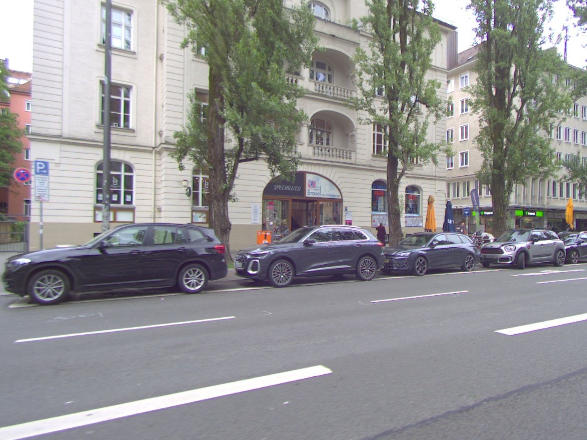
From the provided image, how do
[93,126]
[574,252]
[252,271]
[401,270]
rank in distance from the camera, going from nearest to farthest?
[252,271]
[401,270]
[574,252]
[93,126]

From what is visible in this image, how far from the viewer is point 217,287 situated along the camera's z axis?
9852mm

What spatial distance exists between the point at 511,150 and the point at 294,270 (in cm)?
1871

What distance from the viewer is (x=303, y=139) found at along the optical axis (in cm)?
2441

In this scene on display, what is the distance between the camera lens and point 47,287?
27.0 ft

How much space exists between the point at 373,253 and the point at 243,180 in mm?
12179

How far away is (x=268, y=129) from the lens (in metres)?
14.1

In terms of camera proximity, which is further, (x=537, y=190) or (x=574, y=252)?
(x=537, y=190)

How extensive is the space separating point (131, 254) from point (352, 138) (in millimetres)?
19899

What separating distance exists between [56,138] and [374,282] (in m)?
17.5

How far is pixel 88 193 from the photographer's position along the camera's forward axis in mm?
20401

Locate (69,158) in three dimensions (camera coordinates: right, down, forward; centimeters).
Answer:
(-1109, -295, 2001)

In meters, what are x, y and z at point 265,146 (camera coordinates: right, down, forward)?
(-1.05, -2.71, 14.95)

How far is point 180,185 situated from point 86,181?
4.55m

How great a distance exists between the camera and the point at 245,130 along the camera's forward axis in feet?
44.6

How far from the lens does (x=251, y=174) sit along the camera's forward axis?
74.8 ft

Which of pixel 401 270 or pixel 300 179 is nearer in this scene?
pixel 401 270

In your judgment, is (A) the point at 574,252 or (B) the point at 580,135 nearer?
(A) the point at 574,252

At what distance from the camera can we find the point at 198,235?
9.79 m

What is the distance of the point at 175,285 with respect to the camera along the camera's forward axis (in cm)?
1019

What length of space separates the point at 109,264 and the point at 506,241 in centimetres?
1407

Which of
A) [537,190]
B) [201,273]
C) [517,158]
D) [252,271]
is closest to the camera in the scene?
[201,273]

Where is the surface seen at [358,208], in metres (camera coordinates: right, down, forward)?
(4.42, -0.76, 26.30)
